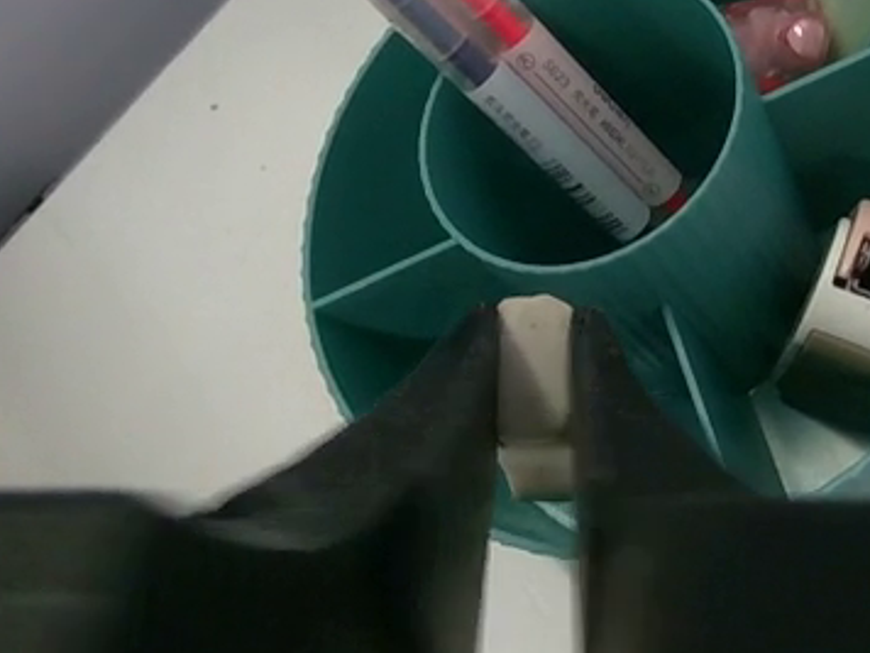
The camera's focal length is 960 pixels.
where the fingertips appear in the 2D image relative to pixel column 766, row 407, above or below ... above
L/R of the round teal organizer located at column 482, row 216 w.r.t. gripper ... left
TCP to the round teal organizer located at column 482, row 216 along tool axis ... 39 mm
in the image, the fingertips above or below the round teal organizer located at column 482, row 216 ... below
